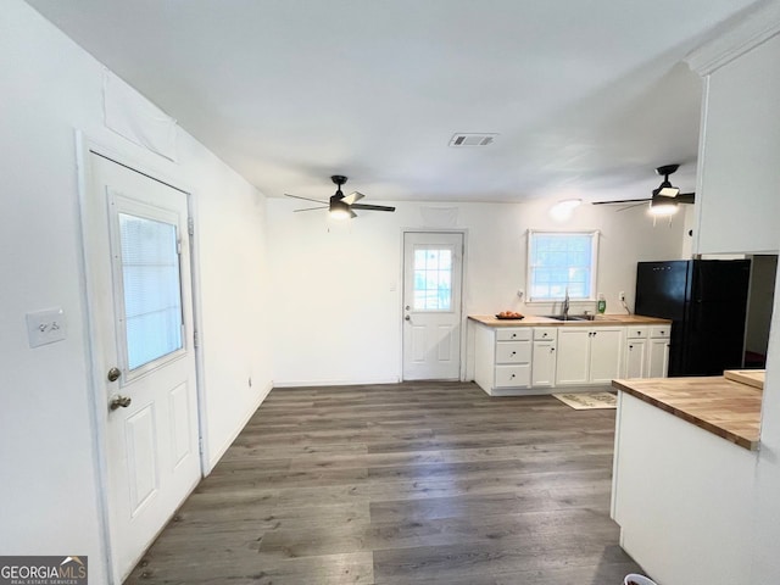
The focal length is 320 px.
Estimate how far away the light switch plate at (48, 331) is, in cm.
119.4
